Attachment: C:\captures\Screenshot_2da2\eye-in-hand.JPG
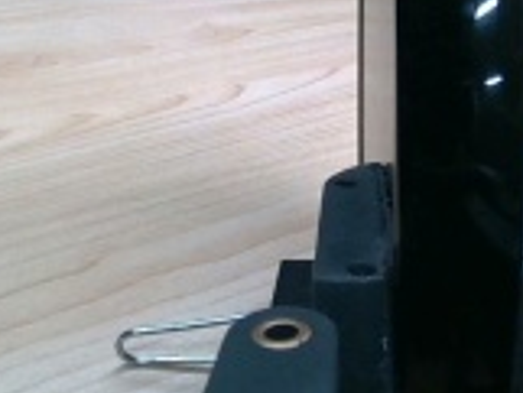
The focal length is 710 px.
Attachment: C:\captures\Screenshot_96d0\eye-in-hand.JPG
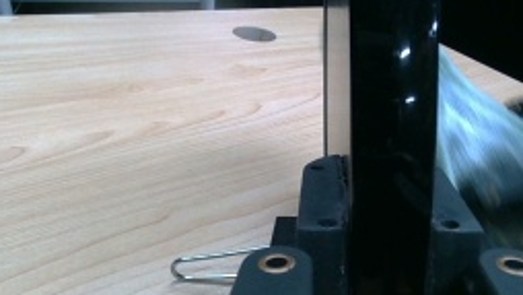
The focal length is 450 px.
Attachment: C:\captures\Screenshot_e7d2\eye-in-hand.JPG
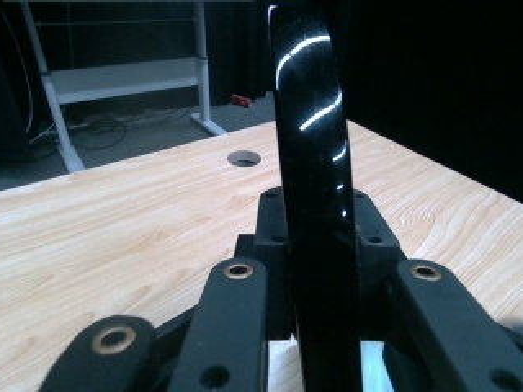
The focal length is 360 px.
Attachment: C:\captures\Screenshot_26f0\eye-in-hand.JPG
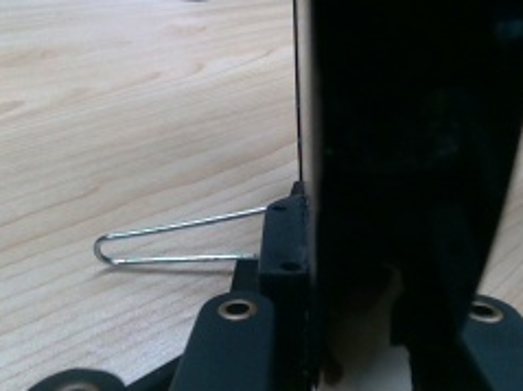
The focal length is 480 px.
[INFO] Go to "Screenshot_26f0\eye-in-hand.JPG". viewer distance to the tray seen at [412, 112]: 0.043 m
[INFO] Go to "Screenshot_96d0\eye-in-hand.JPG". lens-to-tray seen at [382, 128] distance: 0.067 m
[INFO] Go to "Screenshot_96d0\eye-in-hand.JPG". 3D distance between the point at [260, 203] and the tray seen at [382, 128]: 0.204 m
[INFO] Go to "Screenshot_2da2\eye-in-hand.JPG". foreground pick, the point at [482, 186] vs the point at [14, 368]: The point at [482, 186]
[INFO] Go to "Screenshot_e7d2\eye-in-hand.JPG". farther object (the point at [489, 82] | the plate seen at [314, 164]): The point at [489, 82]
